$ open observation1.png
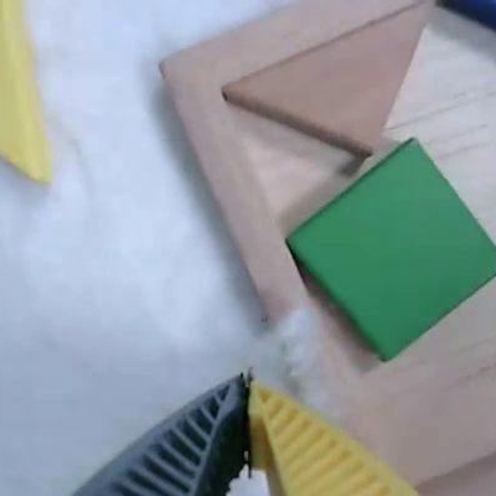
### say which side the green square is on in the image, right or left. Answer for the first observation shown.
right

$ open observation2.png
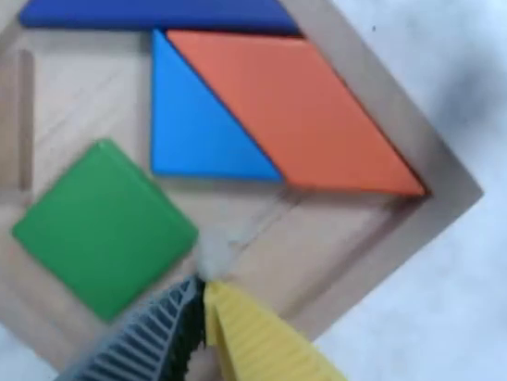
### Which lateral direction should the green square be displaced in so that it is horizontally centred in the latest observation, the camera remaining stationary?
right

